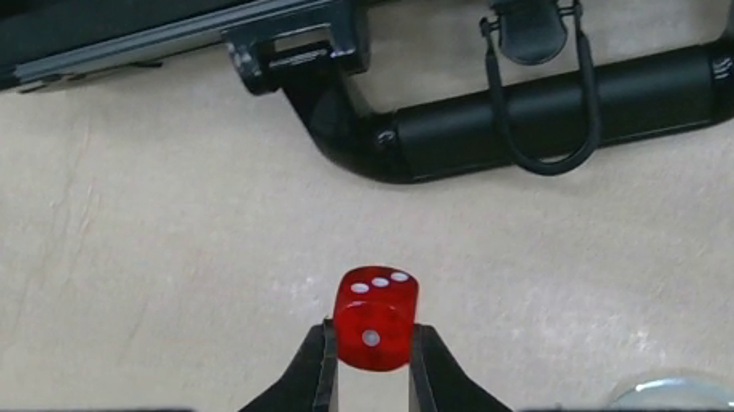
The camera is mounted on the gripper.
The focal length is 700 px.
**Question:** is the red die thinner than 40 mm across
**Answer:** Yes

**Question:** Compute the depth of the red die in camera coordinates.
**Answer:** 151 mm

